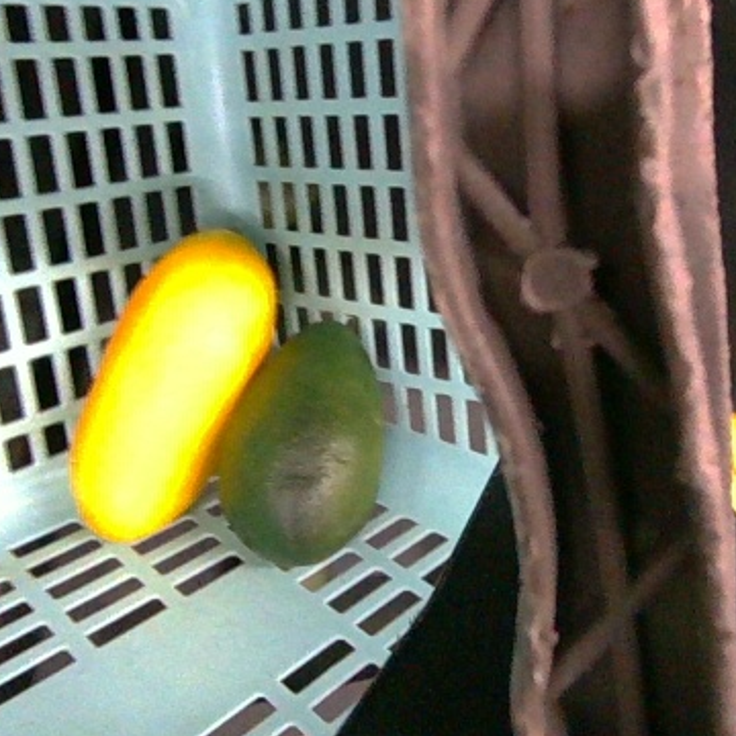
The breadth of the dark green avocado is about 2.2 in.
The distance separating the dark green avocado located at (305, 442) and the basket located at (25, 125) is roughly 5.8 in.
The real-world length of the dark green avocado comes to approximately 3.6 in.
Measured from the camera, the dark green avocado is 11.1 in away.
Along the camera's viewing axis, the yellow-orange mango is 10.9 in out.
